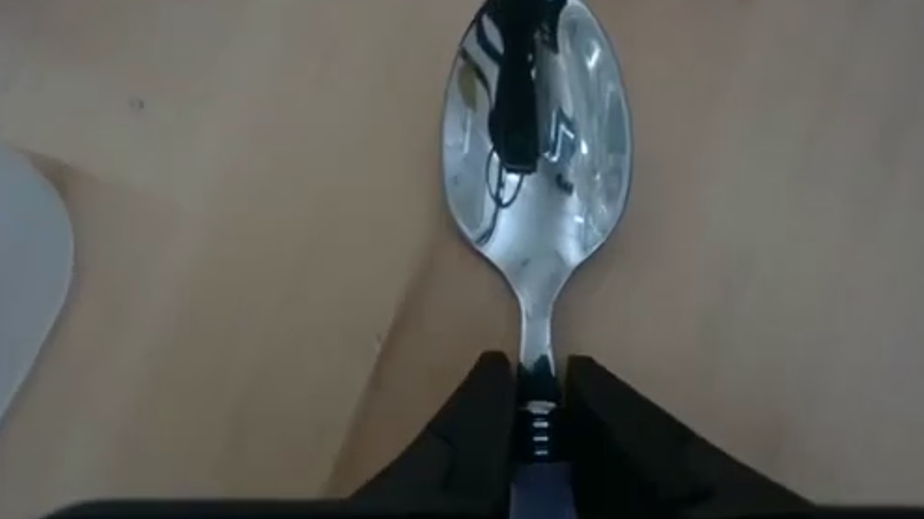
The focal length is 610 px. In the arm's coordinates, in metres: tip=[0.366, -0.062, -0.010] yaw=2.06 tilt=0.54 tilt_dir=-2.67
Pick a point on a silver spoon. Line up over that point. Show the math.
Silver spoon: at (536, 127)
Spot straight below the gripper: (547, 391)
Offset right in the image ≈ -0.003 m
Offset up in the image ≈ 0.042 m
Image right, in the arm's axes = (cos(yaw), sin(yaw)) = (cos(2.06), sin(2.06)) = (-0.470, 0.883)
Image up, in the arm's axes = (-sin(yaw), cos(yaw)) = (-0.883, -0.470)
Move = offset right × image right + offset up × image up = -0.003 × (-0.470, 0.883) + 0.042 × (-0.883, -0.470) = (-0.036, -0.022) m
Goal = tip + move = (0.366, -0.062) + (-0.036, -0.022) = (0.330, -0.084) m
Distance to move = √((-0.036)² + (-0.022)²) = 0.042 m
Lined up to begin with (within 0.02 m)? 0.042 ≥ 0.02, so no
